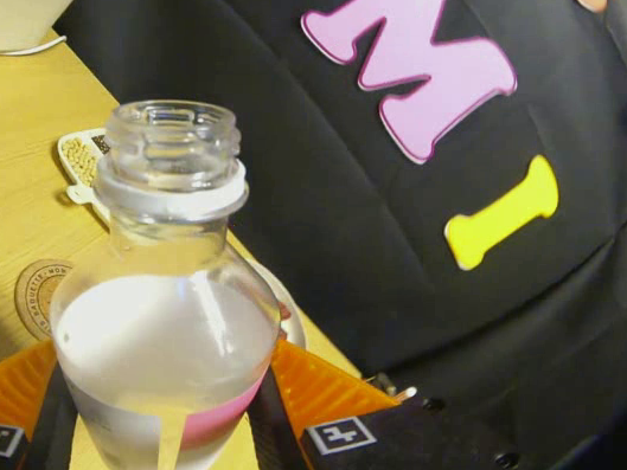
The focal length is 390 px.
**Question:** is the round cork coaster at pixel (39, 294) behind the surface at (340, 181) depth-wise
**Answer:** no

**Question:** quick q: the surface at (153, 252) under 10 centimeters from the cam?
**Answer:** yes

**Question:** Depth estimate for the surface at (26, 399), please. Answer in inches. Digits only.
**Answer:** 3.0

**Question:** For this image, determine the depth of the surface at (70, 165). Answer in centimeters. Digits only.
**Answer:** 34.2

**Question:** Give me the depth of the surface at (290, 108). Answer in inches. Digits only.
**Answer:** 24.9

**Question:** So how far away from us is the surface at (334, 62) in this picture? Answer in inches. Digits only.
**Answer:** 23.6

